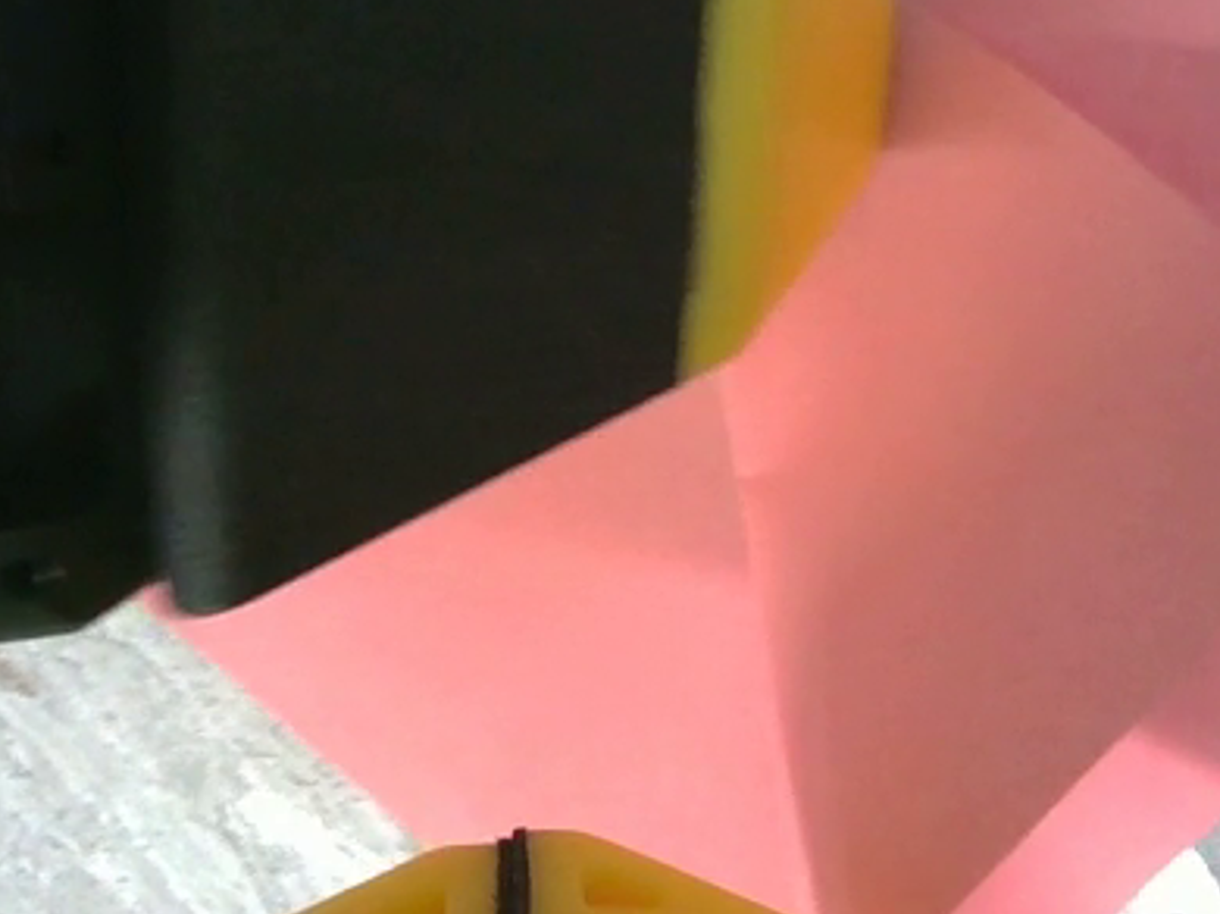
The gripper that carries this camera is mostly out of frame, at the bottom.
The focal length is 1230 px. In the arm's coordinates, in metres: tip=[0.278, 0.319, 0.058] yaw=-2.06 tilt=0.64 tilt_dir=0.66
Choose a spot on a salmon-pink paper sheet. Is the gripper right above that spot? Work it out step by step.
Salmon-pink paper sheet: at (927, 618)
Where the gripper would land: (736, 710)
Offset right in the image ≈ 0.020 m
Offset up in the image ≈ 0.014 m
Image right, in the arm's axes = (cos(yaw), sin(yaw)) = (cos(-2.06), sin(-2.06)) = (-0.470, -0.883)
Image up, in the arm's axes = (-sin(yaw), cos(yaw)) = (0.883, -0.470)
Move = offset right × image right + offset up × image up = 0.020 × (-0.470, -0.883) + 0.014 × (0.883, -0.470) = (0.003, -0.024) m
Target = tip + move = (0.278, 0.319) + (0.003, -0.024) = (0.281, 0.295) m
Length of the move = √(0.003² + (-0.024)²) = 0.024 m
Lined up (within 0.02 m)? 0.024 ≥ 0.02, so no
